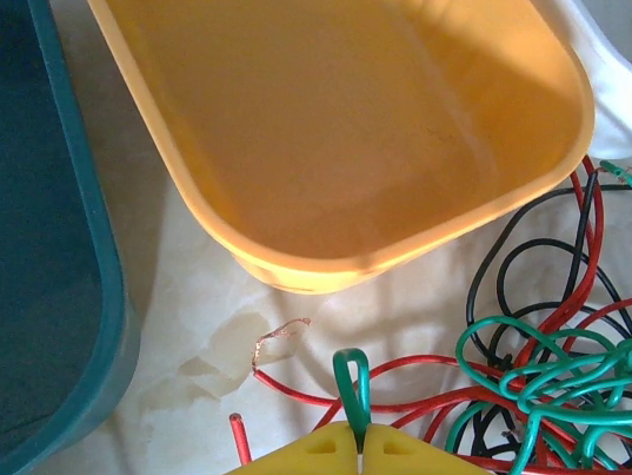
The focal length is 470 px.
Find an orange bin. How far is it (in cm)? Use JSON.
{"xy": [341, 125], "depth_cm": 23.1}
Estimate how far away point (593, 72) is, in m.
0.200
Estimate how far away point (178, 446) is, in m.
0.178
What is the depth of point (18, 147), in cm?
20.0
